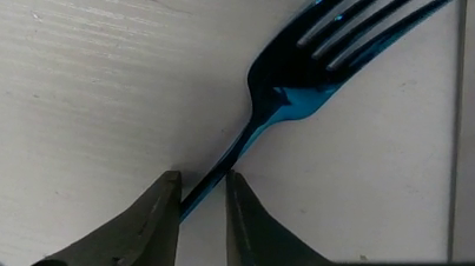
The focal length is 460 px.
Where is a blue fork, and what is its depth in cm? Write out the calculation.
Position in the image: (309, 60)
Endpoints: (269, 44), (320, 106)
Span in the image = √((320 - 269)² + (106 - 44)²) = 80 px
Physical span ≈ 2.4 cm
Depth = focal length × physical span / span in the image = 460 × 2.4 / 80 = 13.8 cm
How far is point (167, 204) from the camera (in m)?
0.114
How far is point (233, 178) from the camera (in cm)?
13.3
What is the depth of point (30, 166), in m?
0.150
